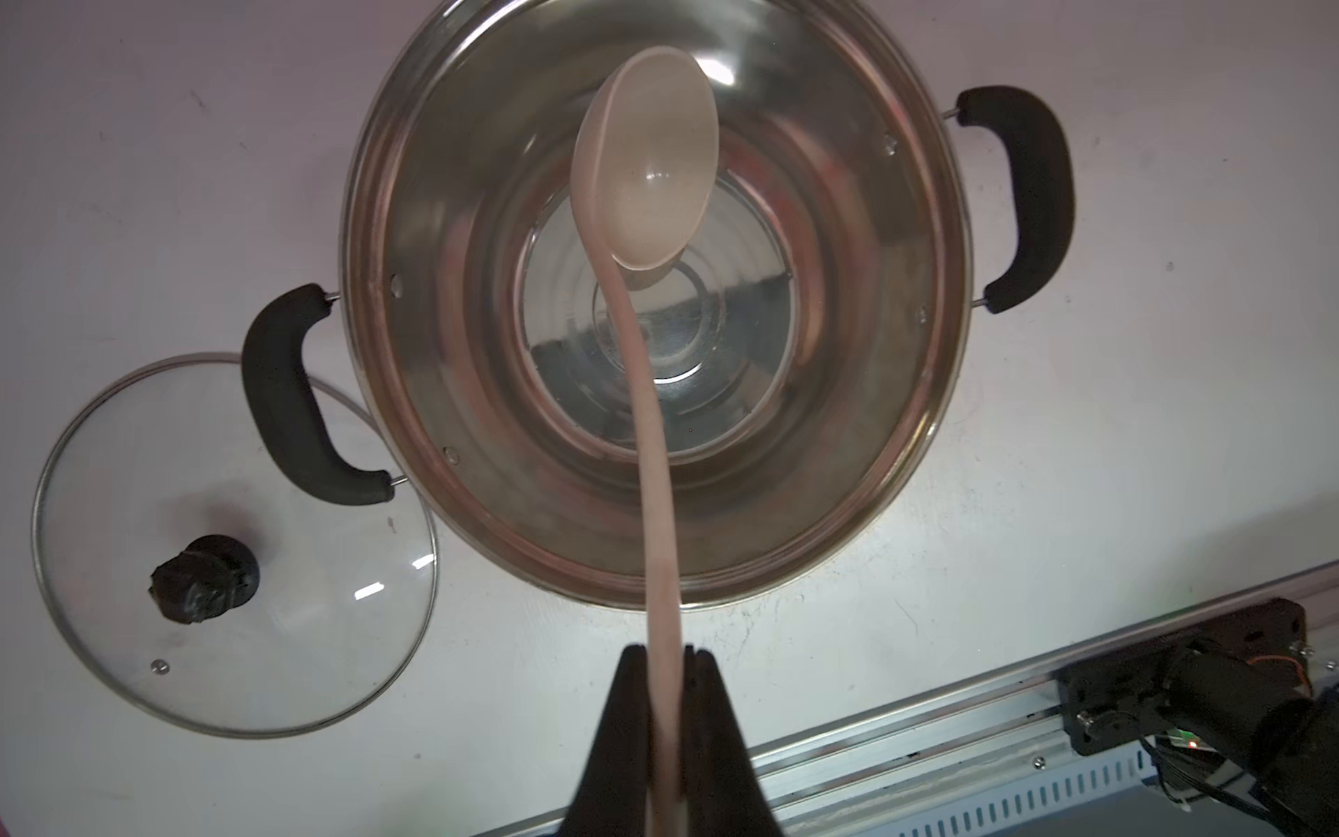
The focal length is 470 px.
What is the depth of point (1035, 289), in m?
0.213
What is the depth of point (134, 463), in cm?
30.1
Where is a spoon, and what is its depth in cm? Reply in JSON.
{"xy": [648, 141], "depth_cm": 21.5}
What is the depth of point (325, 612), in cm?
32.3
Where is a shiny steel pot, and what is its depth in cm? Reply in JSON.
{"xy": [806, 315], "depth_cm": 32.0}
